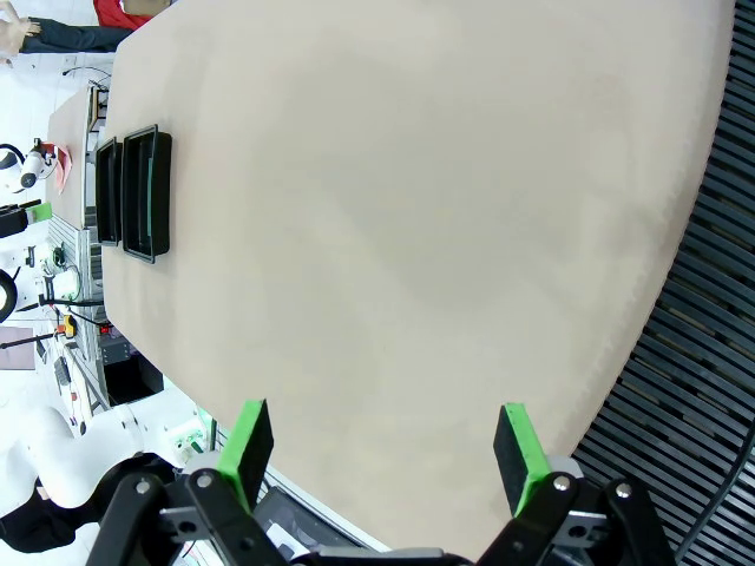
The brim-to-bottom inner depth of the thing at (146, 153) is 0.9 inches.
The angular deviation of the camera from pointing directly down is 38°.
